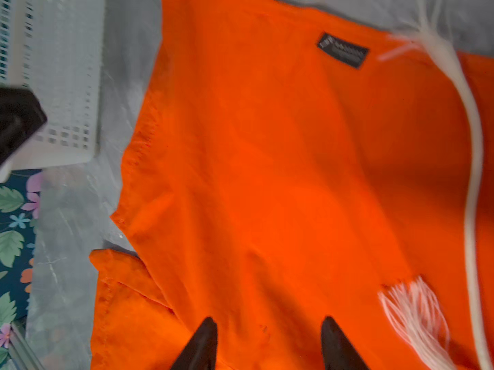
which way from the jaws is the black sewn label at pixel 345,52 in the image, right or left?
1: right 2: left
1

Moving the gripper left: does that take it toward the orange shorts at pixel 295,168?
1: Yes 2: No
2

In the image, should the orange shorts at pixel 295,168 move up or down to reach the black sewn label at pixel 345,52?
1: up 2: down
1

